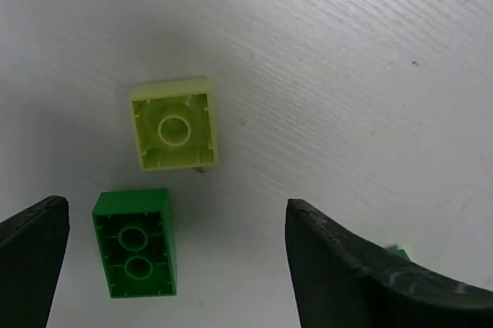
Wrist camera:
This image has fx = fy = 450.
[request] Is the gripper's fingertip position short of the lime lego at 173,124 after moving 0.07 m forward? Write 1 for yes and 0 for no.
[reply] 0
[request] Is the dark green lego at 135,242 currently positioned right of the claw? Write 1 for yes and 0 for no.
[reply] 0
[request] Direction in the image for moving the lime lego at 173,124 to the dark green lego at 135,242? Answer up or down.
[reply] down
